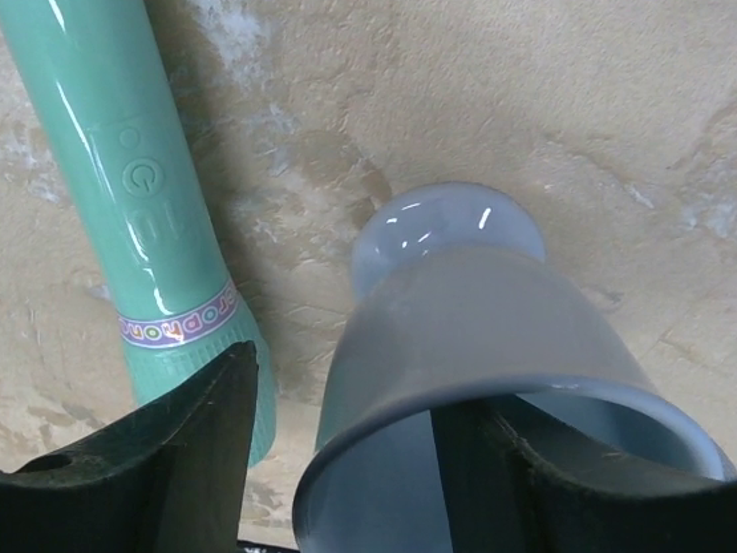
### Taking min over x of the image's centre point and the teal stick near [125, 185], which would be picked, the centre or the object?
the object

### Would a block dropped immediately to the image-right of the mug near [477, 318] crowd the space between the mug near [477, 318] and the teal stick near [125, 185]?
no

